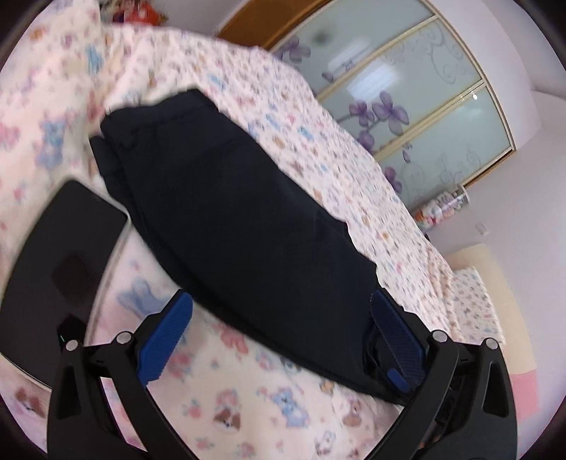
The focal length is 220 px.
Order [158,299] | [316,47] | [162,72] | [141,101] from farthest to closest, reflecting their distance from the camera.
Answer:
[316,47] > [162,72] > [141,101] > [158,299]

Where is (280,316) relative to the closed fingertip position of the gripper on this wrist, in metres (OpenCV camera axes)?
(-0.002, 0.041, 0.052)

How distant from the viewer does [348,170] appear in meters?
0.719

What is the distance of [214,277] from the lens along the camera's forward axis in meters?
0.153

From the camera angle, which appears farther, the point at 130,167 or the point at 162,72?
the point at 162,72

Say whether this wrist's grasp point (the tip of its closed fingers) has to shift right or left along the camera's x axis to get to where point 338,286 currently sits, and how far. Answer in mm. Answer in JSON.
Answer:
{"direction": "right", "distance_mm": 73}

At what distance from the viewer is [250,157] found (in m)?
0.243

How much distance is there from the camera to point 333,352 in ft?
0.670

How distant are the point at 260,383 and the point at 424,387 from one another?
13.0 cm

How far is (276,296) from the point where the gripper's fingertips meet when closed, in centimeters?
6.7

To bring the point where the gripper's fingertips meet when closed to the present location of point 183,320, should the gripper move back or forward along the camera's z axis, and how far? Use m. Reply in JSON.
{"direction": "back", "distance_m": 0.039}

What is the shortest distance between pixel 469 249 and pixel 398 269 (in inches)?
54.40

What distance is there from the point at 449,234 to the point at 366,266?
195.6cm

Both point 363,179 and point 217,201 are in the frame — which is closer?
point 217,201

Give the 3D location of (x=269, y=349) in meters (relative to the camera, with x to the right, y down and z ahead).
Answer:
(-0.011, 0.096, 0.159)

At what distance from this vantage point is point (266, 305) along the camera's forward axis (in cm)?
17.7

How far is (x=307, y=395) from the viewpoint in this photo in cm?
15.4

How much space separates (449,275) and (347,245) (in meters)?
1.230

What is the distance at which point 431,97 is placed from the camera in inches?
56.85

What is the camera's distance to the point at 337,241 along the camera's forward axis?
30.9cm

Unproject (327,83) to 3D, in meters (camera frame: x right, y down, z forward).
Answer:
(0.427, -1.431, 1.725)

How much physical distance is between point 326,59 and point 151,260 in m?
2.273

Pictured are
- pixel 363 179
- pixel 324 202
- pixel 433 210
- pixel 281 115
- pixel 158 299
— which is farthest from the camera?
pixel 433 210

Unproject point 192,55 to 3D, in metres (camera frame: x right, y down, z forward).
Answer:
(-0.176, -0.342, 0.291)

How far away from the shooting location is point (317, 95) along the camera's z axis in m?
1.812

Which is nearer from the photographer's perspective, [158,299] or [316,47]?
[158,299]

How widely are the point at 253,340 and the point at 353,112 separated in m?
2.191
